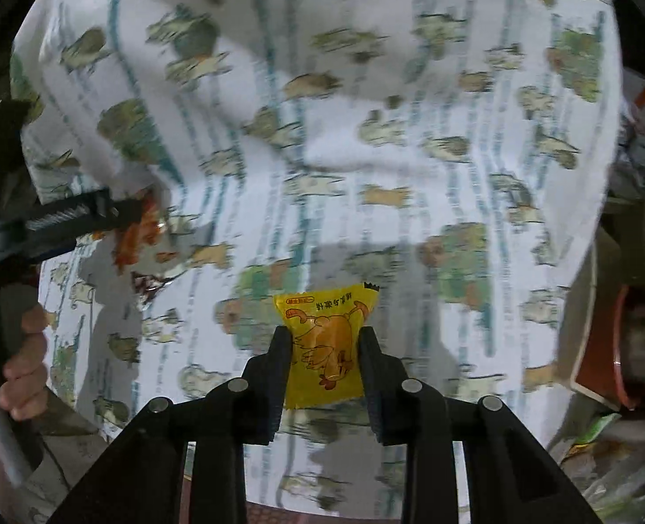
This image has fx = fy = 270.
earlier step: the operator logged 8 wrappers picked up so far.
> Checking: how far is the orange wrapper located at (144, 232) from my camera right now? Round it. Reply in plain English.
Estimated at 0.22 m.
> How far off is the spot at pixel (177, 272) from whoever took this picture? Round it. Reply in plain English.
Somewhere near 0.21 m.
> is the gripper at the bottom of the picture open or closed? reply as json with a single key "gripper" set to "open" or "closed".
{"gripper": "open"}
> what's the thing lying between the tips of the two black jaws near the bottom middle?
a small yellow snack packet
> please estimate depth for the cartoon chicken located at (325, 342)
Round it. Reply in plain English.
Around 0.11 m.
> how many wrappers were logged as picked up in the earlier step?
8 wrappers
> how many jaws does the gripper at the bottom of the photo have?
the gripper has two jaws.
